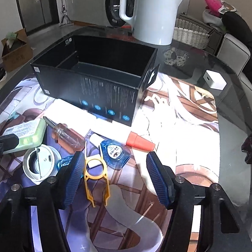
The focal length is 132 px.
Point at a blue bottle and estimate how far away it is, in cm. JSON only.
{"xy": [114, 152], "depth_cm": 14.9}
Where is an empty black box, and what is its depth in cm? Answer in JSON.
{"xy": [96, 80], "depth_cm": 14.1}
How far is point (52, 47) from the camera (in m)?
0.191
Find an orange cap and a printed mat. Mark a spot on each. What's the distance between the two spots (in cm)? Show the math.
Orange cap: at (139, 141), depth: about 15.8 cm
Printed mat: at (173, 136), depth: about 18.1 cm
Gap in the image plane: about 5.7 cm
Depth gap = 18.1 - 15.8 = 2.3 cm
Distance = sqrt(gap in the image plane^2 + depth gap^2) = sqrt(5.7^2 + 2.3^2) = 6.1 cm
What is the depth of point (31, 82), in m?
0.247
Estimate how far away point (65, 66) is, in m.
0.243
